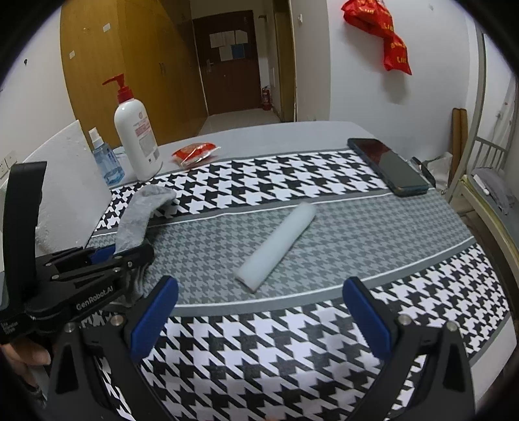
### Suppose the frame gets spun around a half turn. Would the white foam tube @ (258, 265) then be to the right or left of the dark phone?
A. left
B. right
B

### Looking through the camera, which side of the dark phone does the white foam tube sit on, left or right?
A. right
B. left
B

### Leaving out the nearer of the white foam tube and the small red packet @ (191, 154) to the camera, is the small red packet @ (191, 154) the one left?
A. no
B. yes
B

